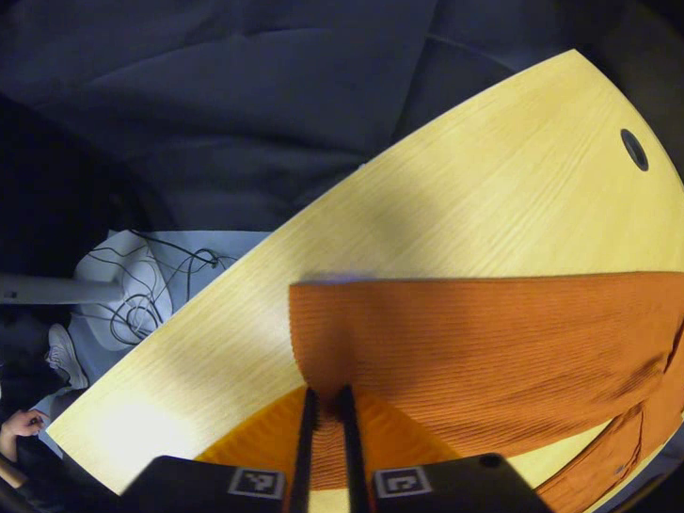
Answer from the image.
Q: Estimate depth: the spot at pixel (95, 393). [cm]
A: Roughly 11.8 cm from the viewpoint.
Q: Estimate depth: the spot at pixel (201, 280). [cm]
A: Roughly 87.0 cm from the viewpoint.
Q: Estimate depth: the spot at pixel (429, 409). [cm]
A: Roughly 12.8 cm from the viewpoint.
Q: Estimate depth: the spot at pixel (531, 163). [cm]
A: Roughly 15.4 cm from the viewpoint.
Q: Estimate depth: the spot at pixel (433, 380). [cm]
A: Roughly 13.0 cm from the viewpoint.
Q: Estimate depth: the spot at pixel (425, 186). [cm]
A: Roughly 14.6 cm from the viewpoint.
